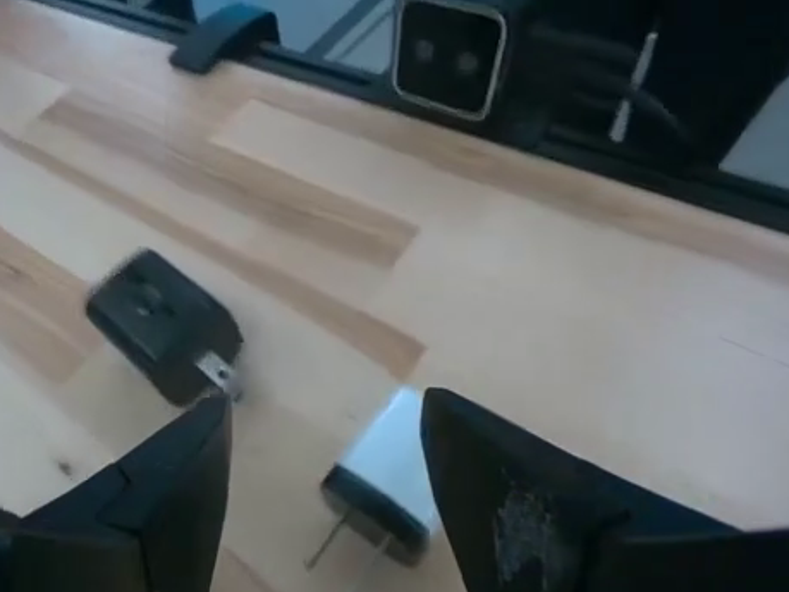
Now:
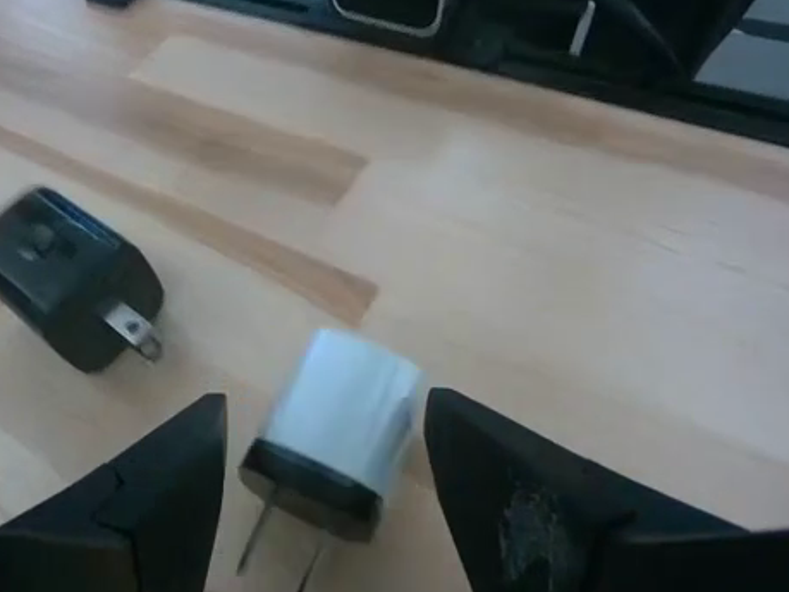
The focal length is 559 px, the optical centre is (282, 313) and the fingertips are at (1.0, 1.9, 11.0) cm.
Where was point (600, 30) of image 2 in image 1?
[635, 121]
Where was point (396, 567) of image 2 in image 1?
[436, 590]
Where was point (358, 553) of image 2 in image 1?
[403, 570]
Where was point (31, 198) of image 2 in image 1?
[141, 261]
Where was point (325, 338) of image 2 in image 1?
[401, 396]
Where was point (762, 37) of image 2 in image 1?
[784, 130]
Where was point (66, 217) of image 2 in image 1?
[170, 280]
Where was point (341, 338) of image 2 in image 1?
[405, 393]
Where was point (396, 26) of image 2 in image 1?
[449, 109]
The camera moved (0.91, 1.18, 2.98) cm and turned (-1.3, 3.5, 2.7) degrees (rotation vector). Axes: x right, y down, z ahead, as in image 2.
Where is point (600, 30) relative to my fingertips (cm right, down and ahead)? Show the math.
Same point in image 1: (635, 121)
Lens distortion: small
With the camera's turn undone = (635, 121) rotated by (1.3, -3.5, -2.7) degrees = (582, 98)
Disparity in y = 98 − 30 = 68 px
Pixels from centre = 98 − 313 = -215 px
Depth = (focal length × move down − pixels from centre × move ahead) / disparity = (559 × 1.18 − (-215) × 2.98) / 68 = (659.62 − (-640.7)) / 68 = 1300.32 / 68 = 19.1 cm
Right of the camera ≈ 11.1 cm
Down from the camera ≈ -9.8 cm
Offset = (right, down, depth) − fingertips = (11.1, -9.8, 19.1) − (1.0, 1.9, 11.0) = (10.1, -11.7, 8.1) cm
Would closing now pinch that exact spot? no
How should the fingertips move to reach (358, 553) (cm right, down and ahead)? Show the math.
Same point in image 1: (403, 570)
Lens distortion: small, but the shift is too small to rely on once the turn is undone
Estimated depth ≈ 12.2 cm
Right of the camera = (x − centre x) × depth / focal length = (358 − 282) × 12.2 / 559 = 1.7 cm
Down from the camera = (y − centre y) × depth / focal length = (553 − 313) × 12.2 / 559 = 5.2 cm
Offset = (right, down, depth) − fingertips = (1.7, 5.2, 12.2) − (1.0, 1.9, 11.0) = (0.7, 3.3, 1.2) cm
Would closing now pinch that exact spot? no
